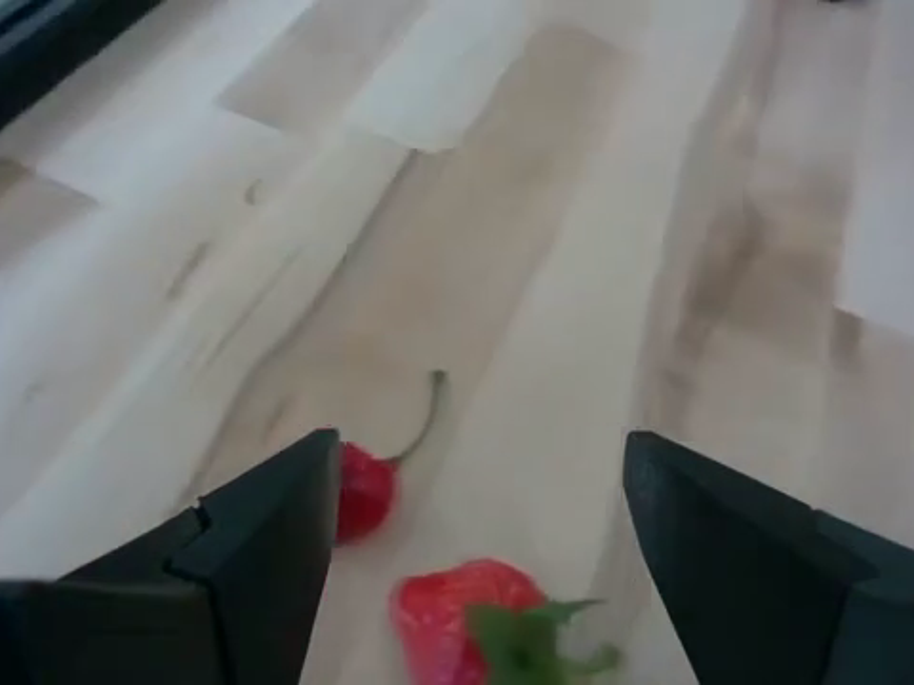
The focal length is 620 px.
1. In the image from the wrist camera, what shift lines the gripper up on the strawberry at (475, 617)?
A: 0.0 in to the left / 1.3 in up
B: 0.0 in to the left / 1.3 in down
B
